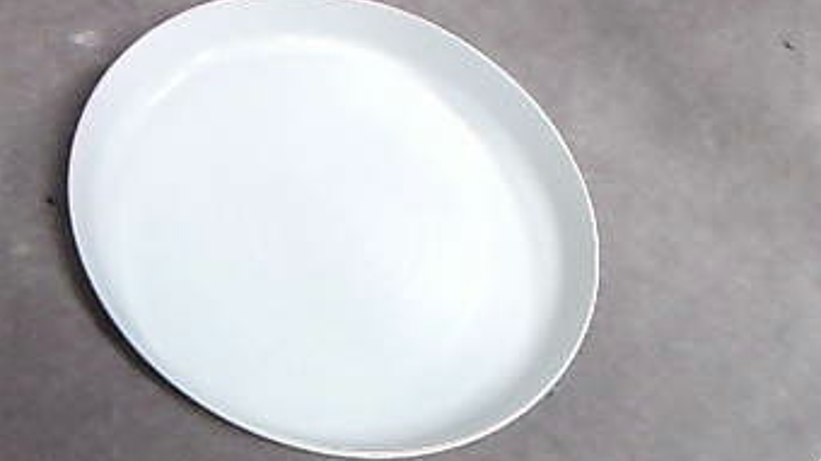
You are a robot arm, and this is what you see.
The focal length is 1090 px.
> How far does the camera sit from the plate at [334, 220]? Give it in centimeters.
39.4 cm
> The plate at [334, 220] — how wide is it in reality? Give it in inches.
7.4 in
